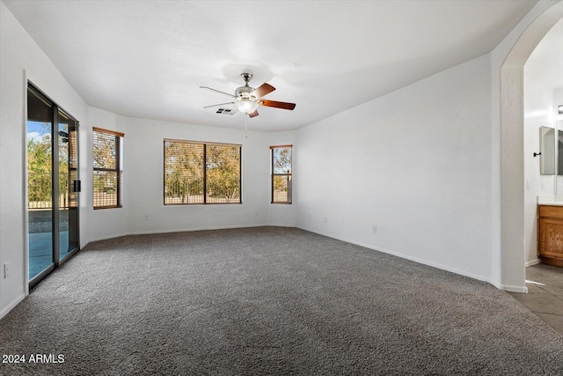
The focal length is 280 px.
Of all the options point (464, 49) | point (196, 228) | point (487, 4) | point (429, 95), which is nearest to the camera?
point (487, 4)

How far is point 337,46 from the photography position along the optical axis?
3123mm

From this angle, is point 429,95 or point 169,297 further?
point 429,95

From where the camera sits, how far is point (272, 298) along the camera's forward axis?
283cm

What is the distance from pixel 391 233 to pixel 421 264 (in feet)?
2.34

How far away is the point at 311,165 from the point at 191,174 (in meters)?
3.02

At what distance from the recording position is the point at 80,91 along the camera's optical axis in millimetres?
4633

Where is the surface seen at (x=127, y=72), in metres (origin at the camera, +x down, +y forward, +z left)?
(-1.56, 3.82, 2.09)

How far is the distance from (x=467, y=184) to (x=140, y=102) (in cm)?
543

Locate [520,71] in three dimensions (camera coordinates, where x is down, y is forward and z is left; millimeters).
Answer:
(-1264, 3070, -2599)

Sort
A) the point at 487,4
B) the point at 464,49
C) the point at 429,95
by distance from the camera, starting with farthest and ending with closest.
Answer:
the point at 429,95 → the point at 464,49 → the point at 487,4

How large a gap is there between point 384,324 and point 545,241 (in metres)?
3.49

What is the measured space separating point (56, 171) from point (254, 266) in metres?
2.91

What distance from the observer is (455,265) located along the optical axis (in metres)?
3.64

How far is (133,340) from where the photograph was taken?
204 centimetres

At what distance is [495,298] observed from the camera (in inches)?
111

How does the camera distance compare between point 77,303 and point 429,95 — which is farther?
point 429,95

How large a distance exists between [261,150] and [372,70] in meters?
4.48

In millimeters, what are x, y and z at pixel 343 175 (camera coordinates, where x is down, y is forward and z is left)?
(-252, 5762, -1267)

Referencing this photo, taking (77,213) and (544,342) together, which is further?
(77,213)

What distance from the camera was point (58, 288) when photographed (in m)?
3.11

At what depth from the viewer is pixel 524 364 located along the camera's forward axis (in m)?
1.80

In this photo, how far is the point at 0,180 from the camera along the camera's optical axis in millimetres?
2400
